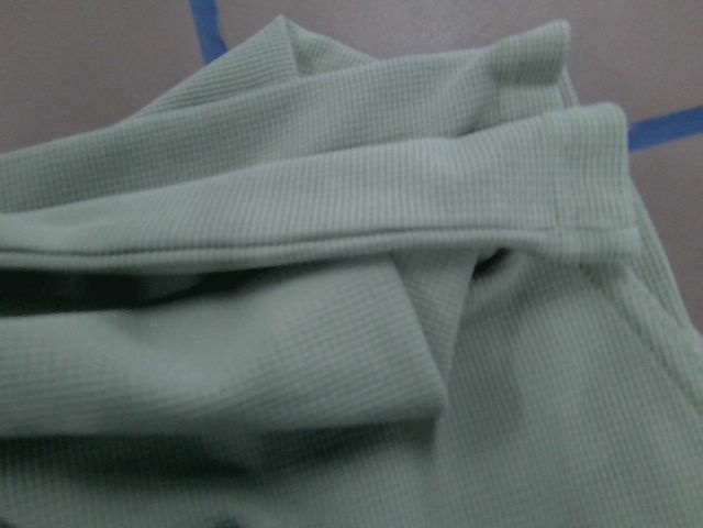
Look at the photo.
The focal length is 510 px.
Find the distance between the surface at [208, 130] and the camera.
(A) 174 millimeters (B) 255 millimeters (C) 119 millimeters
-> (A) 174 millimeters
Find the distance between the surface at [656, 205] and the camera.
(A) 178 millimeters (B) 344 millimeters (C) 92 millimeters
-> (A) 178 millimeters
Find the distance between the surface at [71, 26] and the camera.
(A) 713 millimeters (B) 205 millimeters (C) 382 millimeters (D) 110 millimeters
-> (B) 205 millimeters
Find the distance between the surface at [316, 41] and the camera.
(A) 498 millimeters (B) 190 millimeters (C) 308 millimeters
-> (B) 190 millimeters
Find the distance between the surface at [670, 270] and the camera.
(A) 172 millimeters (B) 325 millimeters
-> (A) 172 millimeters
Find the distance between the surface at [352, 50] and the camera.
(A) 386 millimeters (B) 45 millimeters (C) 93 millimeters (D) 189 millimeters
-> (D) 189 millimeters
